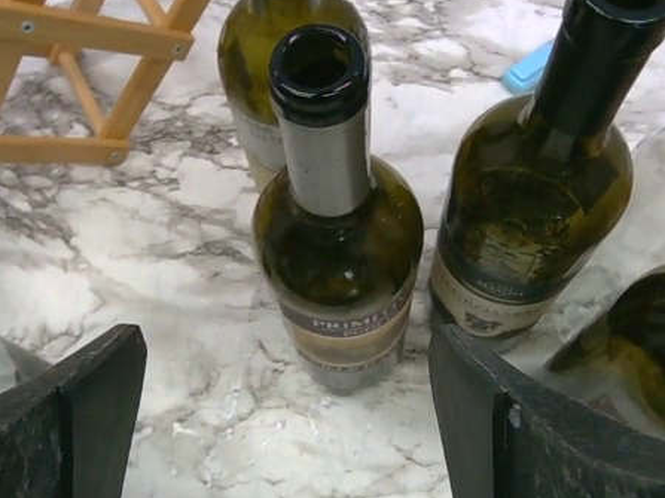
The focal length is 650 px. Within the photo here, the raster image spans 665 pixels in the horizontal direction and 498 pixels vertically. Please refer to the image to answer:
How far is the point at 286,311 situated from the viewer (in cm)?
28.8

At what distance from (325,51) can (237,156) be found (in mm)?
335

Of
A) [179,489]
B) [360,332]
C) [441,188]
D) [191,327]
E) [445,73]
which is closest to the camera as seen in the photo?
[360,332]

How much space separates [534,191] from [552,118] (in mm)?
37

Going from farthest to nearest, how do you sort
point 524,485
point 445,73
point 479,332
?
point 445,73 → point 479,332 → point 524,485

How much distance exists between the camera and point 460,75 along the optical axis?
524mm

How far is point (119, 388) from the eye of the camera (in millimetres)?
128

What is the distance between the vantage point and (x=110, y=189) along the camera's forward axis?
0.50m

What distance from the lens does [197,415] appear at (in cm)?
42.9

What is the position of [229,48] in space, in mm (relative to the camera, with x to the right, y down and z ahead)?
(-48, -93, 299)

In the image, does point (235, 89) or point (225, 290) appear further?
point (225, 290)

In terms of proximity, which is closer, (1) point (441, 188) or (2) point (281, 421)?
(2) point (281, 421)

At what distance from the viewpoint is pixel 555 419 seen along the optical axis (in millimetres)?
90

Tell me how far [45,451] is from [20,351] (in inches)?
12.10

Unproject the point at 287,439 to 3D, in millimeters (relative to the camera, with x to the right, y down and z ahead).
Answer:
(-30, 125, 420)

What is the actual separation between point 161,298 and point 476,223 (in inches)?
10.40

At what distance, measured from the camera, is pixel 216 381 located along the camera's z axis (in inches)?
17.21

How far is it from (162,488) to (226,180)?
0.743 ft

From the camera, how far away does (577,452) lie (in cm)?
7.5

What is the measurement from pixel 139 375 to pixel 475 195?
175 millimetres

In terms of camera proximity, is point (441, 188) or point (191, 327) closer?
point (191, 327)

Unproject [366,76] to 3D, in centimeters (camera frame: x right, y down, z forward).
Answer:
(0.9, -4.7, 17.8)

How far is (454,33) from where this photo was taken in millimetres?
541
